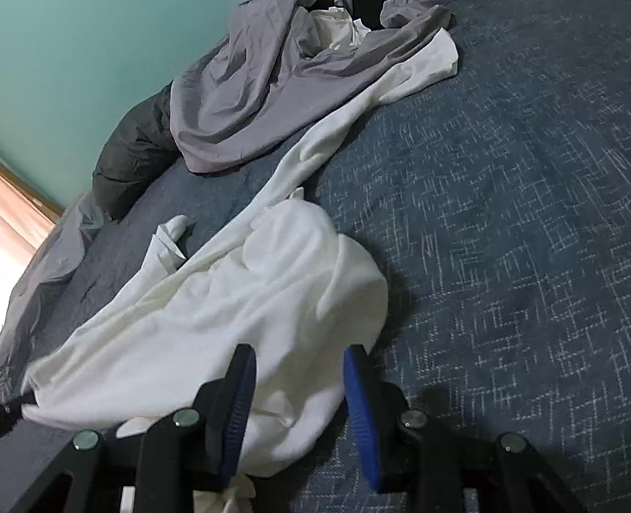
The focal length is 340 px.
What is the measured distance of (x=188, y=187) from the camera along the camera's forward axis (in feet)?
1.94

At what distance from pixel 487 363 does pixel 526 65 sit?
0.26 m

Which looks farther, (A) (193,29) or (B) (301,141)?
(A) (193,29)

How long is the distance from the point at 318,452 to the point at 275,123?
415mm

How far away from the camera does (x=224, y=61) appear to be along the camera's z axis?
58.4 centimetres

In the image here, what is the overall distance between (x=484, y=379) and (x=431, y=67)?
0.31 meters

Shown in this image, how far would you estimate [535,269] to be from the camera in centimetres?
13.1

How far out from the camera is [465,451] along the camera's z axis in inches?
2.76

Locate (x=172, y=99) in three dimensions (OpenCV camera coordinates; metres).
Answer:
(-0.285, -0.322, 0.591)

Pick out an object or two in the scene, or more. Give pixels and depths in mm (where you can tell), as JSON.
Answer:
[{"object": "grey garment", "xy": [255, 78], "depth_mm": 491}, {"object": "white garment", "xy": [217, 331]}, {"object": "bedspread", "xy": [574, 220], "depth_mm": 128}]

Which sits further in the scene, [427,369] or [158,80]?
[158,80]

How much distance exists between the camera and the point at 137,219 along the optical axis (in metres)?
0.74

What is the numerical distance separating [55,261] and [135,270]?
830 millimetres

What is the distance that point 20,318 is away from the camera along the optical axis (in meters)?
0.76

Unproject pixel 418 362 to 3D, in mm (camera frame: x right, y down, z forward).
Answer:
(47, 48, 145)

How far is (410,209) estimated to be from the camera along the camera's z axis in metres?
0.21

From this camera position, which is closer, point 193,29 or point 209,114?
point 209,114

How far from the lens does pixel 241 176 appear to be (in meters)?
0.44
